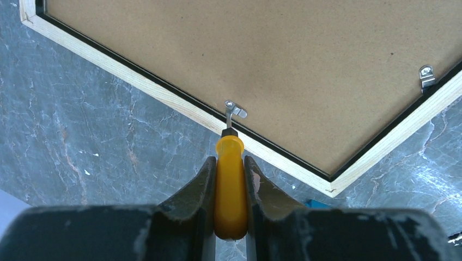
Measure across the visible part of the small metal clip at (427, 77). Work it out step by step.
Real span: about 1.7 cm
Opposite edges: (426, 65), (429, 88)
Apparent span = sqrt((429 - 426)^2 + (88 - 65)^2) = 23 px
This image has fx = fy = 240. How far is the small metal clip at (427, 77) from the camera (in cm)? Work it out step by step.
Distance from the camera = focal length * real span / apparent span = 240 * 1.7 / 23 = 17.7 cm
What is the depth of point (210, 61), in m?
0.199
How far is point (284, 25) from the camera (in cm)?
17.1
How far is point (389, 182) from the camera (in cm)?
23.3
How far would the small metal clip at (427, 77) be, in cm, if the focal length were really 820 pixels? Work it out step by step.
Distance from the camera = focal length * real span / apparent span = 820 * 1.7 / 23 = 60.6 cm
